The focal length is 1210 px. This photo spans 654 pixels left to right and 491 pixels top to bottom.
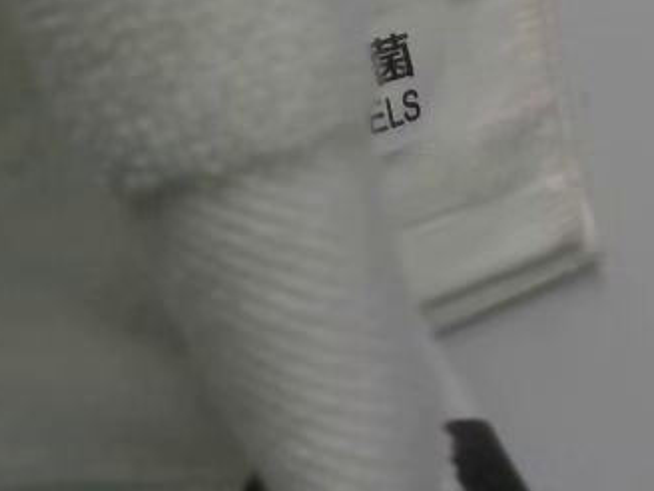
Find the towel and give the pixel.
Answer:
(282, 278)

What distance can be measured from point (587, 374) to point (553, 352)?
0.043ft

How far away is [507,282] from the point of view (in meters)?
0.309

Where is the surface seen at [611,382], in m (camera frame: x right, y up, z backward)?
(0.077, -0.037, -0.331)

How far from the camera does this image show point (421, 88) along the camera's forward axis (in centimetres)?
28.7

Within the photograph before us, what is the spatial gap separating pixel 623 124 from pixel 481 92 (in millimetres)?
45

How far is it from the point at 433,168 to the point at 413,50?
30mm

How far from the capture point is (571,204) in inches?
12.28

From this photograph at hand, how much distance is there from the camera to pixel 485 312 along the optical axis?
31.1cm

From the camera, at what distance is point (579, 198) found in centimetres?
31.3

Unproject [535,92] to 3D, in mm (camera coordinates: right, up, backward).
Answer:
(52, 38, -301)

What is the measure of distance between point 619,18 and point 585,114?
0.026m

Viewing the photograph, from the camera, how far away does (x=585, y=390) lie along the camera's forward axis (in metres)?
0.328

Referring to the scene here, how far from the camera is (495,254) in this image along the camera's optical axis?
306 millimetres

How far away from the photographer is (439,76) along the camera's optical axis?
0.288 metres
